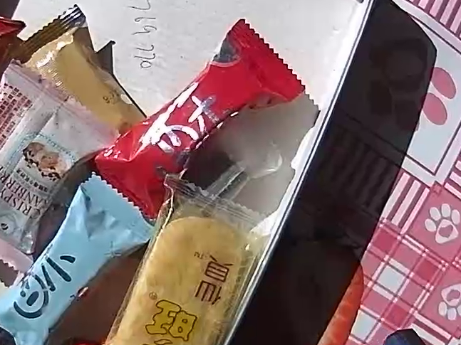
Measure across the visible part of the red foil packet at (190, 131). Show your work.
Real size ≈ 8.3 cm
Edges: (125, 194), (274, 52)
Size in the image = √((274 - 125)² + (194 - 52)²) = 206 px
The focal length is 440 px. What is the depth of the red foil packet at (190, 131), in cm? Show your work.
Depth = focal length · real size / size in the image = 440 · 8.3 / 206 = 17.7 cm
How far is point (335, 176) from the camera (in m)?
0.180
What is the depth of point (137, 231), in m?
0.175
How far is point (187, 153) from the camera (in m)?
0.164
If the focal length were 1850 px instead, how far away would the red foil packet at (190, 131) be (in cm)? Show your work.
Depth = focal length · real size / size in the image = 1850 · 8.3 / 206 = 74.5 cm
